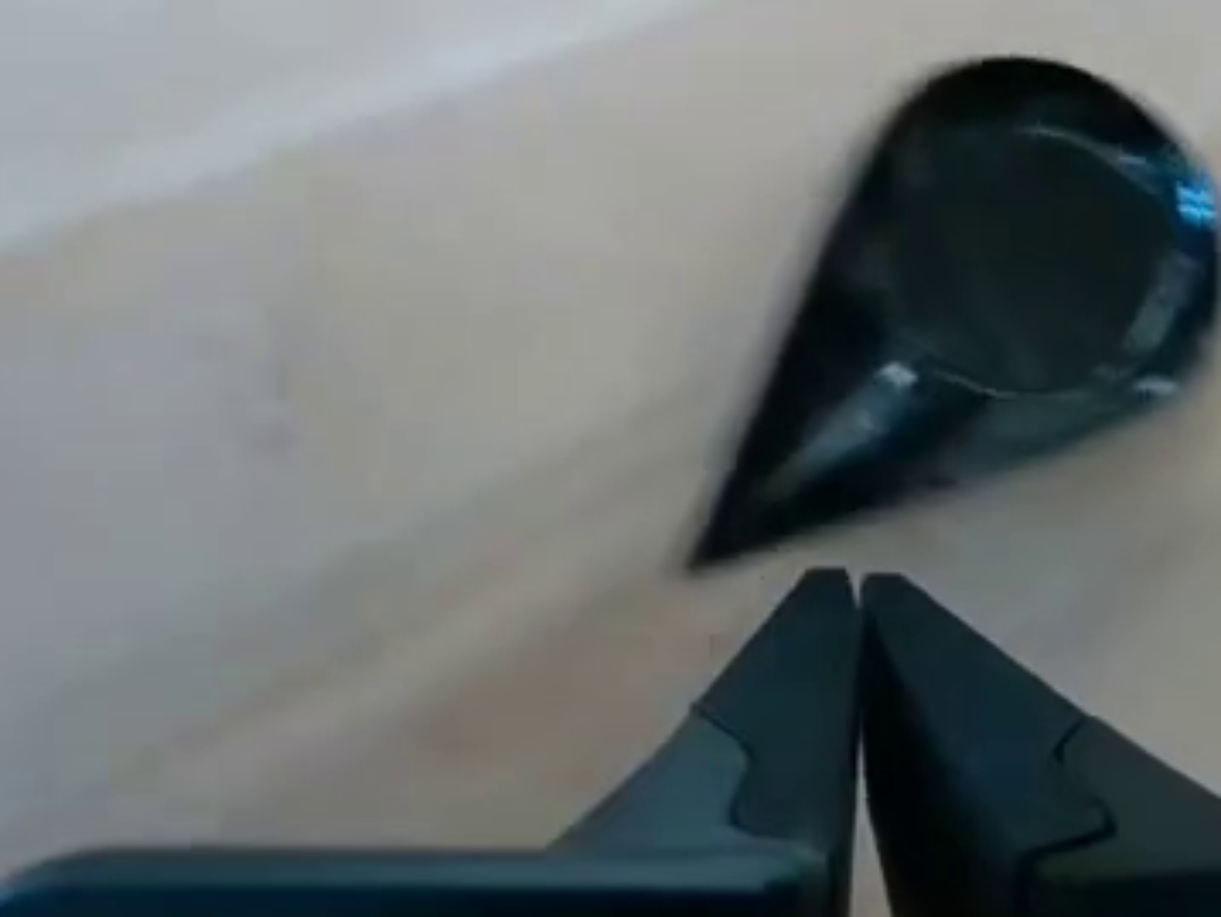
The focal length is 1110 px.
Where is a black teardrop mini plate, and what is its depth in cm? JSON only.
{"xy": [1031, 267], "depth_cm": 14.1}
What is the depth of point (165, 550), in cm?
11.2
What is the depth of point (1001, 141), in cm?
14.5
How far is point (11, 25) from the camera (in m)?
0.12
